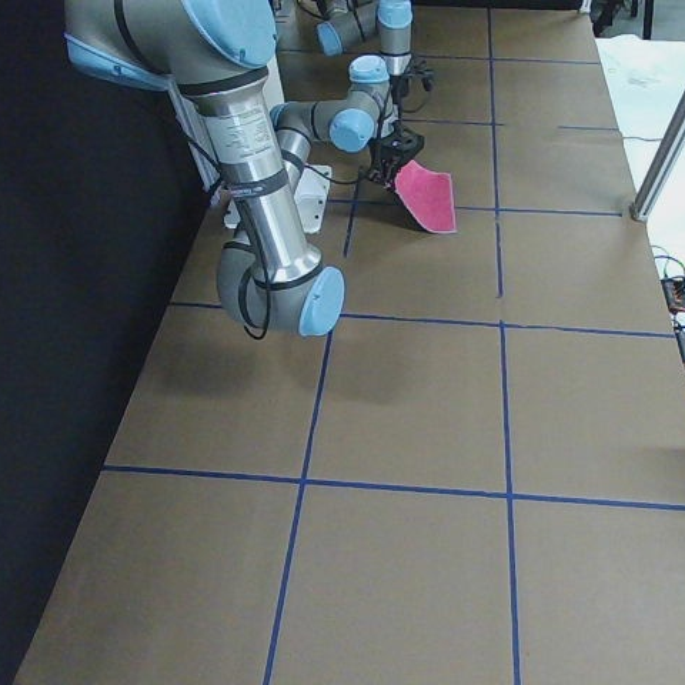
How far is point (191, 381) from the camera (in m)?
1.15
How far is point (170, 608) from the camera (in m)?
0.90
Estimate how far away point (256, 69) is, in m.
0.64
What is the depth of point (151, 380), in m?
1.15
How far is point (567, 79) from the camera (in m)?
1.86
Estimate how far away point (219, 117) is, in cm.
66.8
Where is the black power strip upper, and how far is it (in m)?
(675, 288), 1.381 m
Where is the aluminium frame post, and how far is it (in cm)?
(677, 143), 123.3 cm
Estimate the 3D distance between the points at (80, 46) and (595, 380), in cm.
106.2
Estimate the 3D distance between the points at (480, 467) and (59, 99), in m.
1.02
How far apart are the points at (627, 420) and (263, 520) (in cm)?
75.5
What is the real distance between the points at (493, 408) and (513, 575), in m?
0.33
